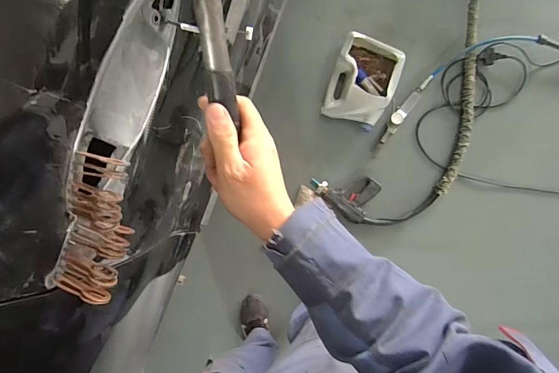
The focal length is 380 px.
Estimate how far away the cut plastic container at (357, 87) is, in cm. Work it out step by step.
Endpoints: (378, 40), (349, 121)
Actual size ≈ 32.8 cm
Size in the image = √((378 - 349)² + (121 - 40)²) = 86 px
Depth = focal length · actual size / size in the image = 380 · 32.8 / 86 = 144.9 cm
